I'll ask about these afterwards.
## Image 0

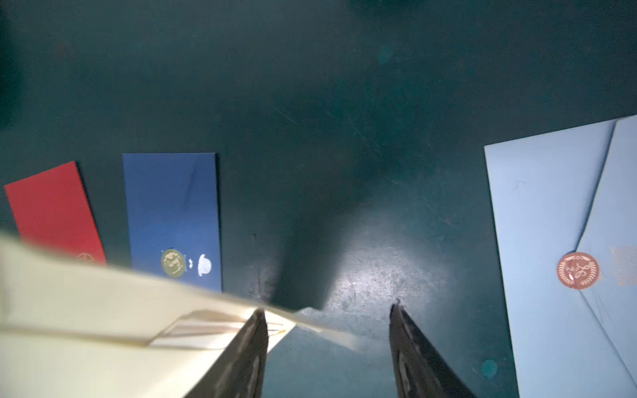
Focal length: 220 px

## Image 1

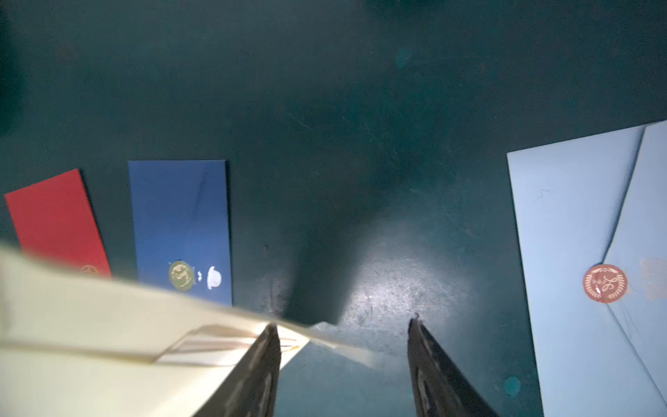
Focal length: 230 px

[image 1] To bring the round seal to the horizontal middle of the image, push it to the left.
